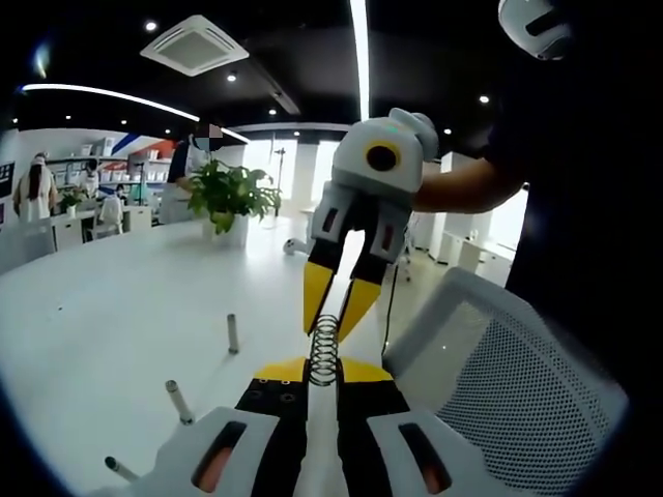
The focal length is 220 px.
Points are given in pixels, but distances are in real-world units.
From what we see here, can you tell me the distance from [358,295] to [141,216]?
3.177 m

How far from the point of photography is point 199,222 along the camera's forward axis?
1.304 metres

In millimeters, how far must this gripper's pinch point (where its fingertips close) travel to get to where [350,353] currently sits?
203

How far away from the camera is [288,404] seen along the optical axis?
0.066 meters

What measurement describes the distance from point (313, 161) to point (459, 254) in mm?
3870

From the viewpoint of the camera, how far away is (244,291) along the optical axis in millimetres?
450

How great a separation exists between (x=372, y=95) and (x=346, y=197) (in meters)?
4.133

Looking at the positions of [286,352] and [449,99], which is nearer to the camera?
[286,352]

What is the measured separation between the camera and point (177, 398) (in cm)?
12.7

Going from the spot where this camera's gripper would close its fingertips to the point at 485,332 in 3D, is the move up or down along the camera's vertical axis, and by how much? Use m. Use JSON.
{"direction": "down", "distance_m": 0.022}

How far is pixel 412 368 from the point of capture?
25.1 centimetres

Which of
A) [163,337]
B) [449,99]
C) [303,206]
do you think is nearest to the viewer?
[163,337]

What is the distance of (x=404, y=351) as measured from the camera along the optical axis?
278 mm

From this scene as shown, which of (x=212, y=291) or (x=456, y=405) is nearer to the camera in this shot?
(x=456, y=405)

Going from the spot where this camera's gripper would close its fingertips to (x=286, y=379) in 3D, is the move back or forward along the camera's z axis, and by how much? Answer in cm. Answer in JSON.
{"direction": "back", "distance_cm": 3.4}

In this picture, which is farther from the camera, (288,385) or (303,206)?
(303,206)

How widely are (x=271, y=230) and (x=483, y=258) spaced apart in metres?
3.380

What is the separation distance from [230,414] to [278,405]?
0.018m

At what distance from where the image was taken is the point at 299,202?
5.166 meters

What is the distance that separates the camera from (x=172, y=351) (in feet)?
0.735

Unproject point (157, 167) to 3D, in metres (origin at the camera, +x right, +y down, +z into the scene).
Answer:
(-3.752, -1.975, 3.465)

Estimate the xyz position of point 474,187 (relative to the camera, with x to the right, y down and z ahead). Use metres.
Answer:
(0.225, -0.105, 0.268)

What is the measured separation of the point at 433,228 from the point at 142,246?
5533 millimetres

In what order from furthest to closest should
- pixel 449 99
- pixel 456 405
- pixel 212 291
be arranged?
pixel 449 99, pixel 212 291, pixel 456 405

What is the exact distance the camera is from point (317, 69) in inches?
101.94

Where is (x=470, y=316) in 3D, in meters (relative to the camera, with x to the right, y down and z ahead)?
(0.165, 0.069, 0.207)

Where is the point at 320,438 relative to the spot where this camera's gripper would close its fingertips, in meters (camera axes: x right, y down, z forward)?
(-0.010, 0.116, 0.041)
